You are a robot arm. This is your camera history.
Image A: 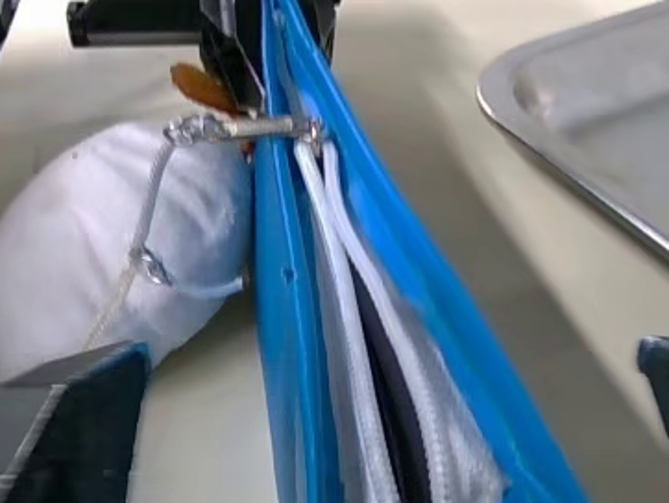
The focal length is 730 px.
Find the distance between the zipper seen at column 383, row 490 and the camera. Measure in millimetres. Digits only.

83

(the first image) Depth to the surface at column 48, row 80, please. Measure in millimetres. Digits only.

354

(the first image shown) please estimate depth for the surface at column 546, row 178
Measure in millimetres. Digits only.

247

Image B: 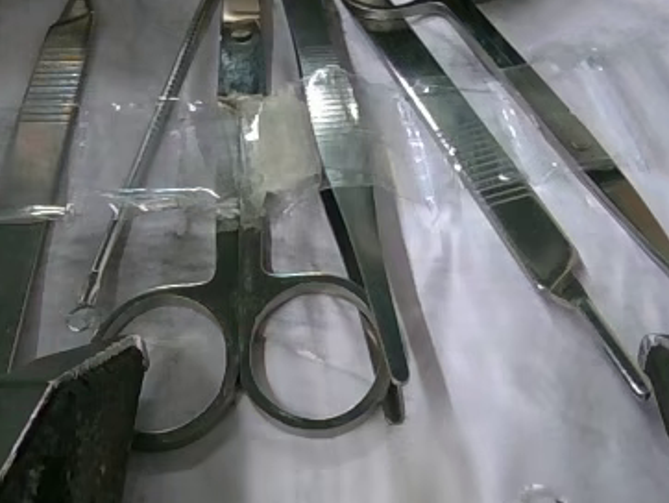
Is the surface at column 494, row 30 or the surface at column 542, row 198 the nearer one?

surface at column 542, row 198

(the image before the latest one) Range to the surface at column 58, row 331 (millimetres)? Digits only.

171

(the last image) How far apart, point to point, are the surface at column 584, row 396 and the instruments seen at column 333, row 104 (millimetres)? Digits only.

69

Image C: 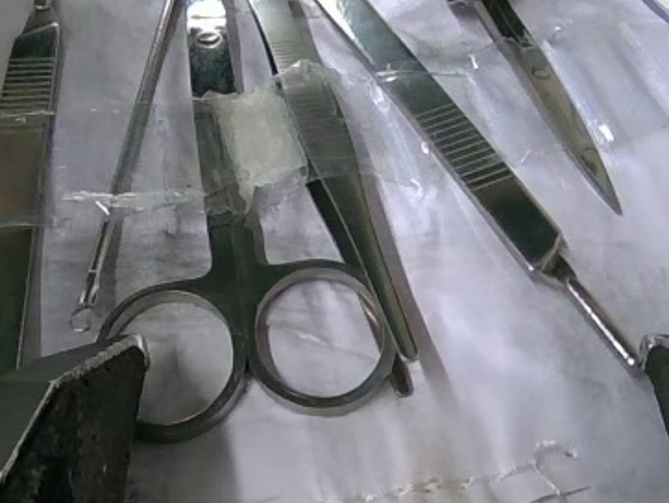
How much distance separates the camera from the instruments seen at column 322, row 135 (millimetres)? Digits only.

129

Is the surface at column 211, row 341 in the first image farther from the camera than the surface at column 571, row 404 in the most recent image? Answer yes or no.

yes

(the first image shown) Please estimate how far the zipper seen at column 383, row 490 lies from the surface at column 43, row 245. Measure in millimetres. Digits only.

130

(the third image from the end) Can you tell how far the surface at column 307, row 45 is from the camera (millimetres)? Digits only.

139

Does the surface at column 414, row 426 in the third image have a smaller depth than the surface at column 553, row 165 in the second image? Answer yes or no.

yes

